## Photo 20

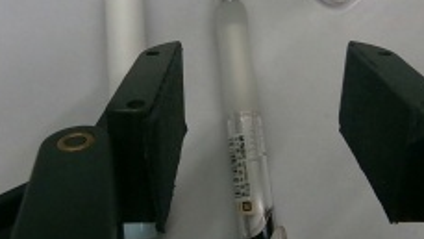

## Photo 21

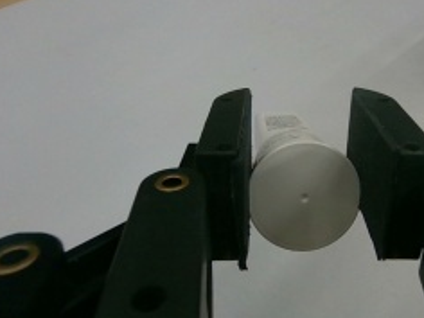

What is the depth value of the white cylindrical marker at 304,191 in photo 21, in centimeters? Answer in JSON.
{"answer_cm": 8.8}
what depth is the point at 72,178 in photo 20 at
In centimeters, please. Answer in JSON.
{"answer_cm": 6.7}
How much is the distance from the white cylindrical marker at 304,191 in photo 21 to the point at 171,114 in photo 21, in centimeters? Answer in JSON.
{"answer_cm": 21.4}
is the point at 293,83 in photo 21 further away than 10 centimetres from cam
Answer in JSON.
{"answer": true}
